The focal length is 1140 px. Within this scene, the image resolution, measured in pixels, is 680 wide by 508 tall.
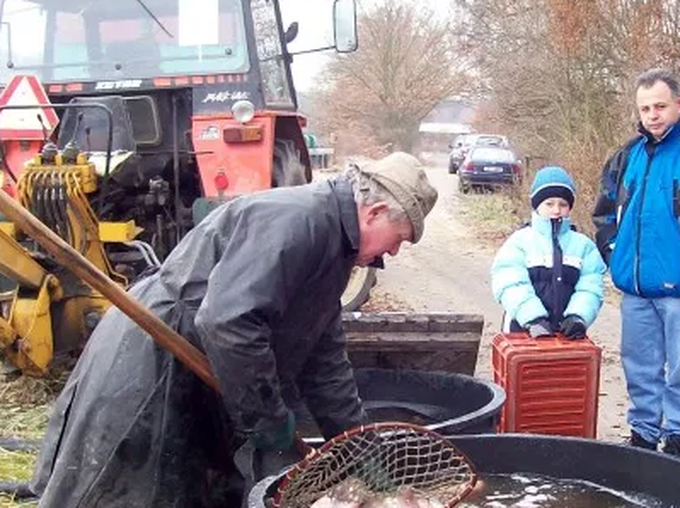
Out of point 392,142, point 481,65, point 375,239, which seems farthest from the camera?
point 392,142

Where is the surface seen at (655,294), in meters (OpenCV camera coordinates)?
(1.44, 0.18, 5.10)

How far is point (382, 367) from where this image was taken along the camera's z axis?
534cm

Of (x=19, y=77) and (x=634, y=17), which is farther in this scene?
(x=634, y=17)

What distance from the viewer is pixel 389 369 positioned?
17.4 feet

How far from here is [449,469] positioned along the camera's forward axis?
3533 millimetres

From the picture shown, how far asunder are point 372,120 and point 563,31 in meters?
32.2

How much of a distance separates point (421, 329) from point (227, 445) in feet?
7.78

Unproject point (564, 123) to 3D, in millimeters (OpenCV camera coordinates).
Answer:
(3501, -2030, 17598)

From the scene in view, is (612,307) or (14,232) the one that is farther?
(612,307)

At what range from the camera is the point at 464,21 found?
27232 mm

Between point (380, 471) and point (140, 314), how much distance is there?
0.94 metres

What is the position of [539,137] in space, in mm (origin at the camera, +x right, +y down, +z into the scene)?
(3495, -2046, 19845)

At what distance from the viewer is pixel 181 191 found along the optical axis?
8092 mm

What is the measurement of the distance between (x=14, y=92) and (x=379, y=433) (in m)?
4.94

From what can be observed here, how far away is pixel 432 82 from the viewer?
140 feet

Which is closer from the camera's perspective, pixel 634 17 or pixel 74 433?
pixel 74 433

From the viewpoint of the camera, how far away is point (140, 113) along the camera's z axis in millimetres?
8008

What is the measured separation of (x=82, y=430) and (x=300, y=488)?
669mm

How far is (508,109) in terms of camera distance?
21.3m

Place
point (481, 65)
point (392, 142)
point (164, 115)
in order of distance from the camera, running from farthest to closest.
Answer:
point (392, 142) → point (481, 65) → point (164, 115)

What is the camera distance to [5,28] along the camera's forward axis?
8.42 meters

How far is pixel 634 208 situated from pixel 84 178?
349 cm
